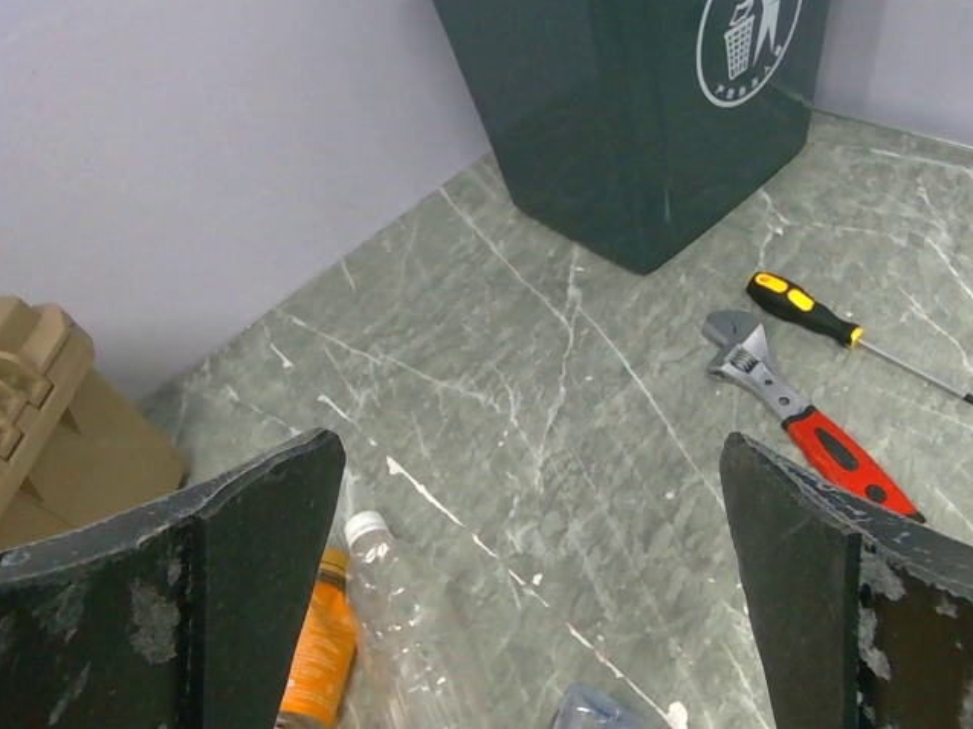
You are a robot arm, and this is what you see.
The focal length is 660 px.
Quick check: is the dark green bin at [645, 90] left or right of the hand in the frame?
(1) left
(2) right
2
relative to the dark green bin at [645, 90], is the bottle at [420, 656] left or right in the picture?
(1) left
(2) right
1
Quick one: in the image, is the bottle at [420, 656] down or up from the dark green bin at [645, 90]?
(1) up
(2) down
2
